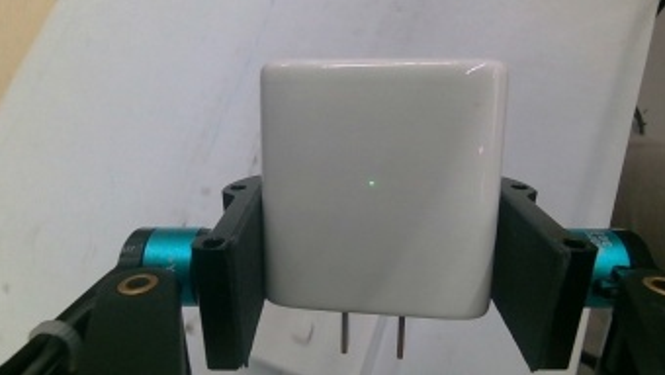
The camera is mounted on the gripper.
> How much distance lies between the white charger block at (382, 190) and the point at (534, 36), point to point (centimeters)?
32.2
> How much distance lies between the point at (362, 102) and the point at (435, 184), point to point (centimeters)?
2.3
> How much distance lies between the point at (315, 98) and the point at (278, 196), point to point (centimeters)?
2.3
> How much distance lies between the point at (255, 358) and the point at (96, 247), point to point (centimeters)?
16.4
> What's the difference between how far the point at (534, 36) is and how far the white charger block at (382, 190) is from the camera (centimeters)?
25.5
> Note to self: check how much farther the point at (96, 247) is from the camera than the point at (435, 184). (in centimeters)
24.5
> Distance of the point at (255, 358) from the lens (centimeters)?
26.7
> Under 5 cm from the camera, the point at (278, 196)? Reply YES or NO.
NO
